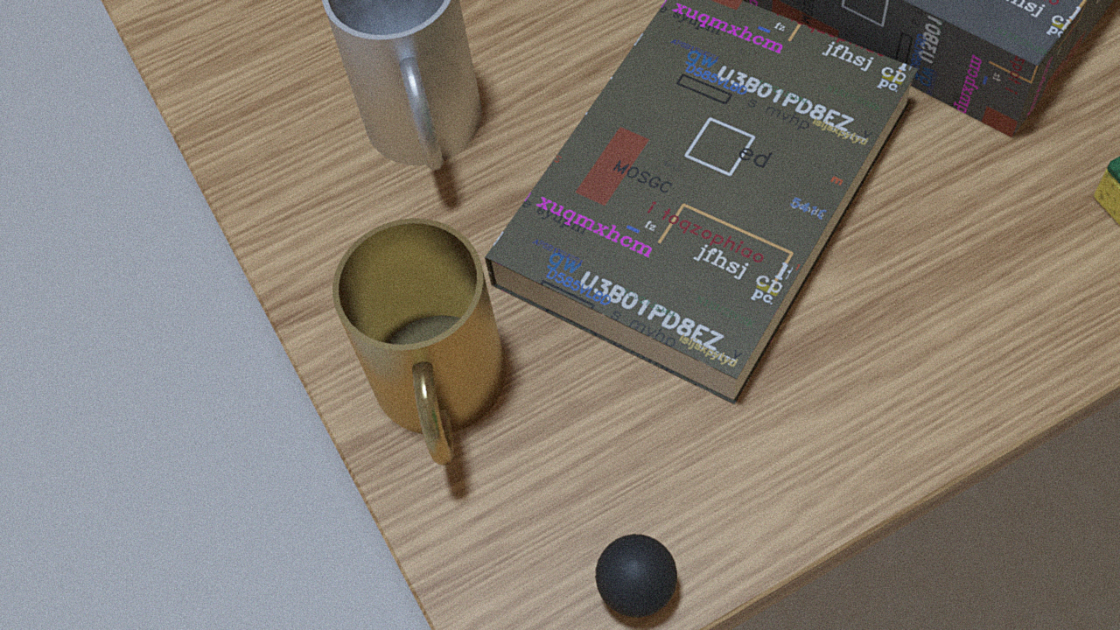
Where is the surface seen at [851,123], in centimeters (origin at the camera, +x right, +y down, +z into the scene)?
(16.3, -10.7, 76.2)

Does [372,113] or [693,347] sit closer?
[693,347]

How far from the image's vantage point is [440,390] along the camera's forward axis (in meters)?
0.680

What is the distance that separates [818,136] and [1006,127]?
11.5 centimetres

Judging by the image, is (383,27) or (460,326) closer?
(460,326)

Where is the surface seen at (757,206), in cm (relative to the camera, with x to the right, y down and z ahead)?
(10.7, -5.9, 74.1)

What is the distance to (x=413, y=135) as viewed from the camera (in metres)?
0.783

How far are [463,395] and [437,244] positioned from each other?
78 mm

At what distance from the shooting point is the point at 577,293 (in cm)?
72.3

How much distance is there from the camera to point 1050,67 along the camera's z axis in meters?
0.767

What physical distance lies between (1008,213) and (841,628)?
64.7cm

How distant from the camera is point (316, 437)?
144.1 cm

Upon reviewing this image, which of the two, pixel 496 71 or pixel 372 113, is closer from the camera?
pixel 372 113

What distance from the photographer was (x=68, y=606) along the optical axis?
1.372 meters

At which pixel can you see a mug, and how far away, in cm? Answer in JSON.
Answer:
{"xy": [416, 304], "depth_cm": 74.1}

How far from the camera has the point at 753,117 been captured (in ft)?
2.523

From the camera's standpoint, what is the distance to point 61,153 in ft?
5.409

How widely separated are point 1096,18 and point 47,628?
1.113 metres
